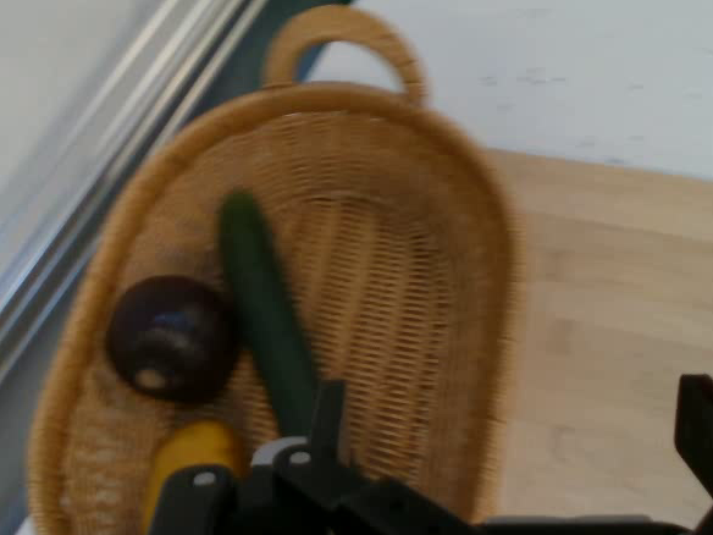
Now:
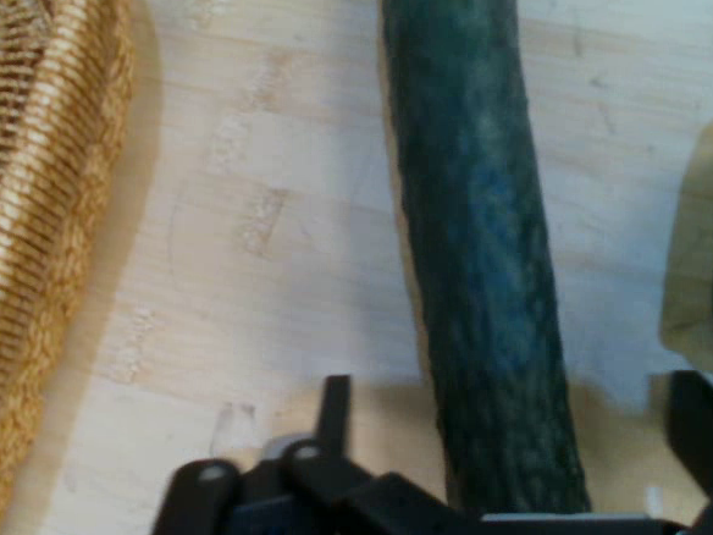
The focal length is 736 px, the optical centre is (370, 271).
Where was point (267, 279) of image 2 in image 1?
[565, 363]
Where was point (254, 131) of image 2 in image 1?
[548, 289]
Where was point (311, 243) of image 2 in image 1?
[586, 345]
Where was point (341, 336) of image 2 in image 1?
[608, 390]
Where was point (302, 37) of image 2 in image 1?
[566, 242]
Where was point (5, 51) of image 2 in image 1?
[414, 250]
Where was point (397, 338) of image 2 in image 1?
[637, 391]
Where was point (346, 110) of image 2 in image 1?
[595, 279]
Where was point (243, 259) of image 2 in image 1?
[551, 353]
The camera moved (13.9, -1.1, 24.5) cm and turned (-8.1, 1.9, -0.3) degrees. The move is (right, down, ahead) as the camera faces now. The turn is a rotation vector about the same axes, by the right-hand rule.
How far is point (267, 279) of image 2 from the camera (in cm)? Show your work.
In image 1: (565, 363)
Lens distortion: small
With the camera's turn undone = (565, 363) rotated by (8.1, -1.9, 0.3) degrees = (537, 259)
Shift in x = 537 − 267 = 270 px
Pixels from centre = 537 − 370 = 167 px
Depth = (focal length × move right − pixels from centre × move ahead) / shift = (736 × 13.9 − 167 × 24.5) / 270 = (10230.4 − 4091.5) / 270 = 6138.9 / 270 = 22.7 cm
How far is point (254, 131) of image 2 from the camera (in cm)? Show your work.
In image 1: (548, 289)
Lens distortion: small
With the camera's turn undone = (548, 289) rotated by (8.1, -1.9, 0.3) degrees = (524, 186)
Shift in x = 524 − 254 = 270 px
Pixels from centre = 524 − 370 = 154 px
Depth = (focal length × move right − pixels from centre × move ahead) / shift = (736 × 13.9 − 154 × 24.5) / 270 = (10230.4 − 3773) / 270 = 6457.4 / 270 = 23.9 cm
